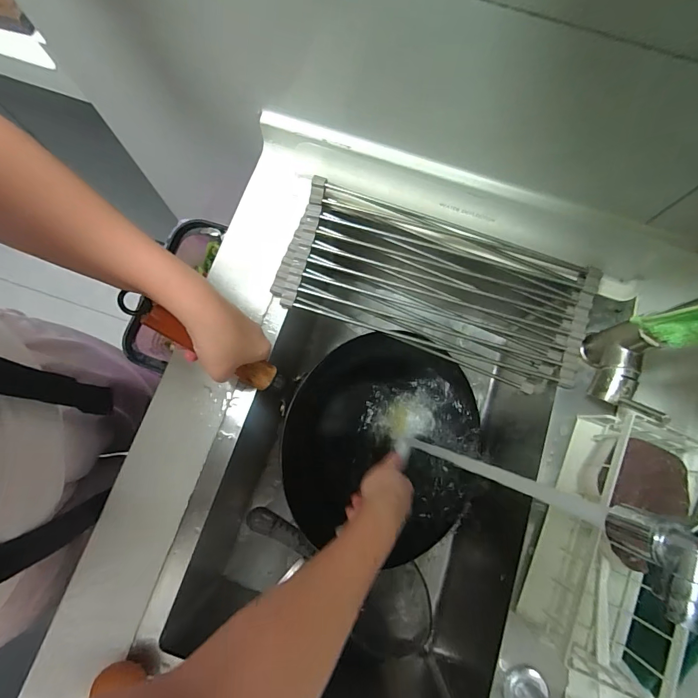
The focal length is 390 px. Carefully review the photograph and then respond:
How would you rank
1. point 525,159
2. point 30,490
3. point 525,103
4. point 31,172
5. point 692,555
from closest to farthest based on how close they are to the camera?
point 692,555 < point 31,172 < point 30,490 < point 525,103 < point 525,159

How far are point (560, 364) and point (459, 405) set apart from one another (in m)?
0.175

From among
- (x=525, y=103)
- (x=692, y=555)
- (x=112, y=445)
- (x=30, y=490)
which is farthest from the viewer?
(x=112, y=445)

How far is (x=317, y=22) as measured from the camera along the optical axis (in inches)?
15.48

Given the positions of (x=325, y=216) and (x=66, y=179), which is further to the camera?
(x=325, y=216)

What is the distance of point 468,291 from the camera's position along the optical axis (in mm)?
493

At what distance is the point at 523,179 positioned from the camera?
1.527 ft

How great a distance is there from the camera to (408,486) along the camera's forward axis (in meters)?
0.481

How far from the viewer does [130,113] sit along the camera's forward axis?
587 mm

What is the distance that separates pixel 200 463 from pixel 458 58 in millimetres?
500

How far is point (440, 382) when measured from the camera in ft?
2.036

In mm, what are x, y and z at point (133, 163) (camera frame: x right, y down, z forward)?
(-397, -341, 716)

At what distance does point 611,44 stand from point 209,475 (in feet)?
1.826

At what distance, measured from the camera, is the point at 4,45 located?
55.4cm

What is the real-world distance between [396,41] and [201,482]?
50.6 centimetres

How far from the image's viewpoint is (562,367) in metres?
0.473

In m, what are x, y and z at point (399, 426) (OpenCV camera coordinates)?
(0.079, 0.121, 0.608)

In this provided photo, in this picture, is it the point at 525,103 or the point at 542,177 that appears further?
the point at 542,177

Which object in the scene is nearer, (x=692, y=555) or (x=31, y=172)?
(x=692, y=555)

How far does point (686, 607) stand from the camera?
174 millimetres

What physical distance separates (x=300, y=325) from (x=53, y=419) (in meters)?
0.374

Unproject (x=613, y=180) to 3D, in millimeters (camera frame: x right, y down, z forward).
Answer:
(289, -185, 427)

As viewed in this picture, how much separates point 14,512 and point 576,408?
1.899 feet
